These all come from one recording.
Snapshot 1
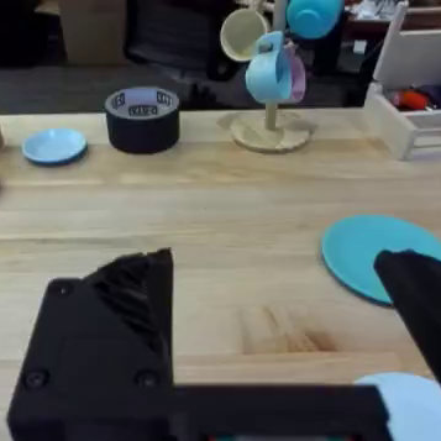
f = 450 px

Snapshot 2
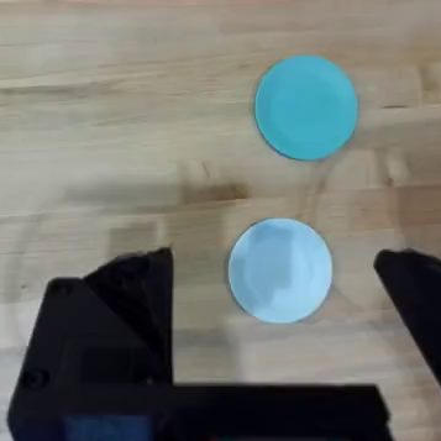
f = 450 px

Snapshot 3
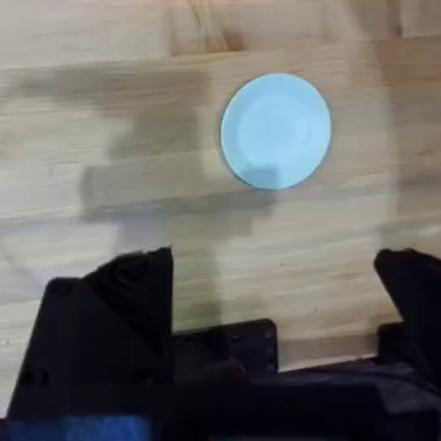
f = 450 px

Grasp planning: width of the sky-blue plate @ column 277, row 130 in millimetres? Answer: 116
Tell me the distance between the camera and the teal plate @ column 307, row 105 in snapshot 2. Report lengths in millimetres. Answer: 497
